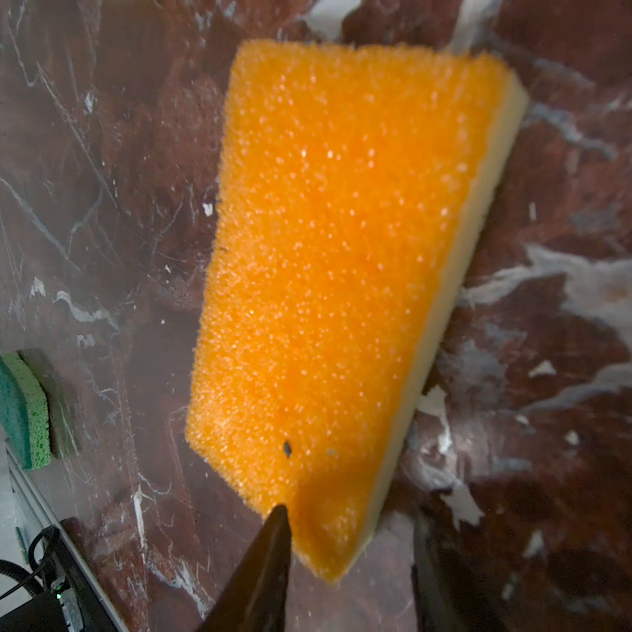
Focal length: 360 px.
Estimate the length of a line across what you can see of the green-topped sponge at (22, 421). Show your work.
Physical span ≈ 12.3 cm
Edge pixels: (15, 351), (28, 469)
Span in the image = √((28 - 15)² + (469 - 351)²) = 119 px
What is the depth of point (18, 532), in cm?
54.7
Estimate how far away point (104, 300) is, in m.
0.216
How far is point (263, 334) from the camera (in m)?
0.095
